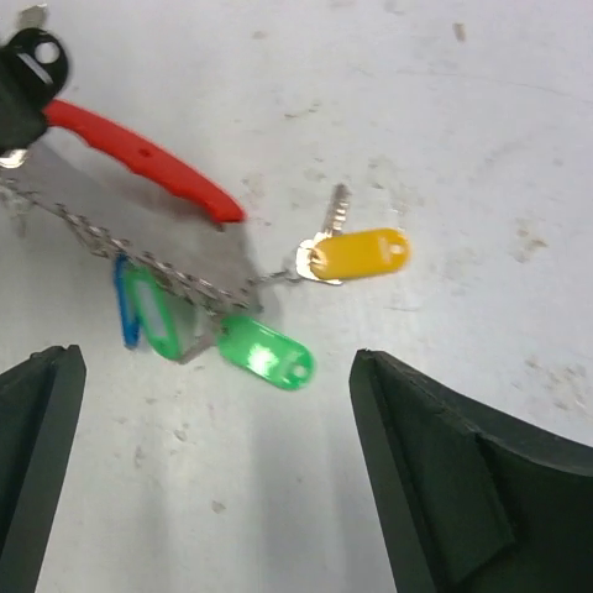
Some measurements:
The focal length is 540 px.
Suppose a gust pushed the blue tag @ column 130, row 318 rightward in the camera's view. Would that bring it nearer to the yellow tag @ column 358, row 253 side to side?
yes
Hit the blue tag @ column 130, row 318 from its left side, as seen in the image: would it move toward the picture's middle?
yes
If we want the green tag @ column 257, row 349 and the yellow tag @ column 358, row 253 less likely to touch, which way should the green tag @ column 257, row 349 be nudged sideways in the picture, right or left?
left
